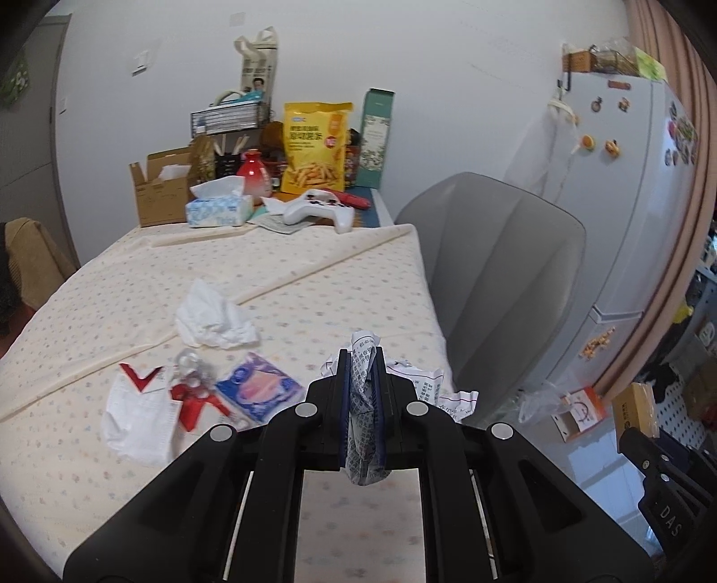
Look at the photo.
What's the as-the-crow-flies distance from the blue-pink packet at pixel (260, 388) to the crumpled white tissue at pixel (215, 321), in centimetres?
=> About 9.2 centimetres.
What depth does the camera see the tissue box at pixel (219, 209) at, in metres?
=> About 0.511 metres.
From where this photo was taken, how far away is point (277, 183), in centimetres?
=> The depth is 82.2 centimetres.
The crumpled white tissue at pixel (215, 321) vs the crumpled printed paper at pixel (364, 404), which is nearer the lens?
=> That would be the crumpled printed paper.
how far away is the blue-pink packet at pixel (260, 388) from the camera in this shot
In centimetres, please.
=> Roughly 21.9 centimetres.
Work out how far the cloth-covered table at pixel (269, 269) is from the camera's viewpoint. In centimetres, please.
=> The depth is 40.2 centimetres.
